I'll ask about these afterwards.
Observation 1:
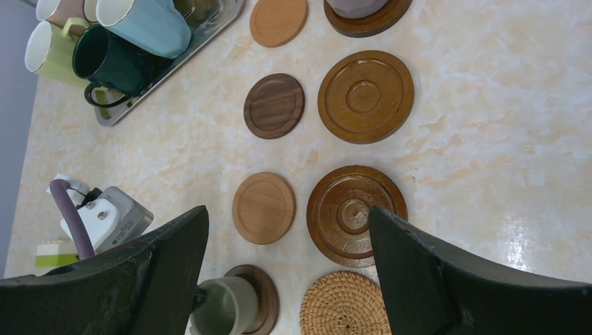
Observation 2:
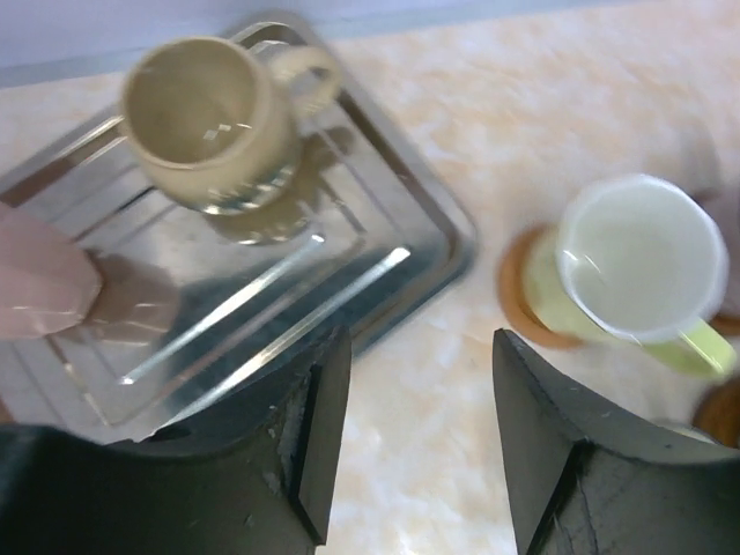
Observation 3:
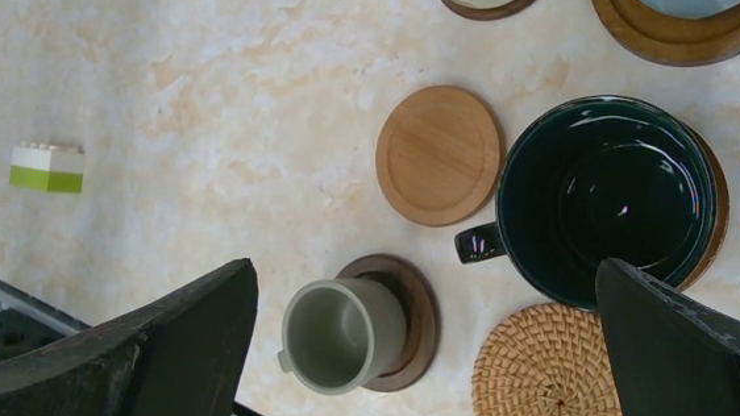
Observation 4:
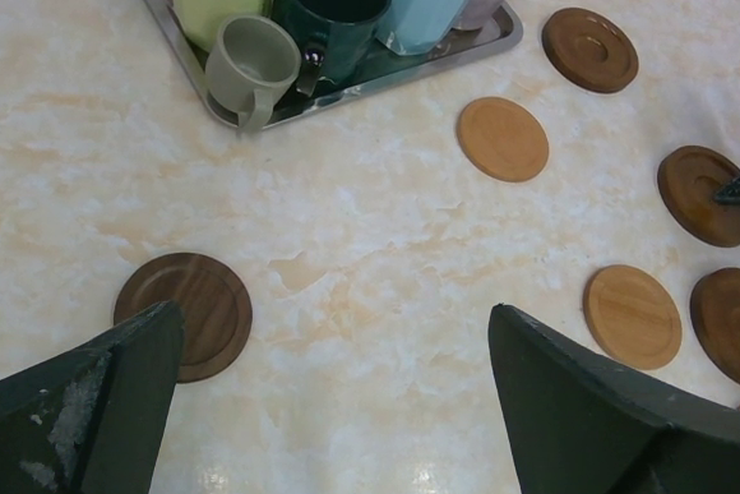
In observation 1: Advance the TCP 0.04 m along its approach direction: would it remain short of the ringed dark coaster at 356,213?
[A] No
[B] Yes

B

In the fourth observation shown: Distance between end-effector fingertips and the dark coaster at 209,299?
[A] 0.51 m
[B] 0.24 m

B

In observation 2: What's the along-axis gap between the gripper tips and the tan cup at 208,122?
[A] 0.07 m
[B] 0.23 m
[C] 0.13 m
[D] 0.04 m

B

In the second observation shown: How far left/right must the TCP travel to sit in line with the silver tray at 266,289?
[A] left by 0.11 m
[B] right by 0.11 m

A

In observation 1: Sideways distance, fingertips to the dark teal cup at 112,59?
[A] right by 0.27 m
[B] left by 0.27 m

B

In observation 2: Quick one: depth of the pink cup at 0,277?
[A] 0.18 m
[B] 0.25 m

B

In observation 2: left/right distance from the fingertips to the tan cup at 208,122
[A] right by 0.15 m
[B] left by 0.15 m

B

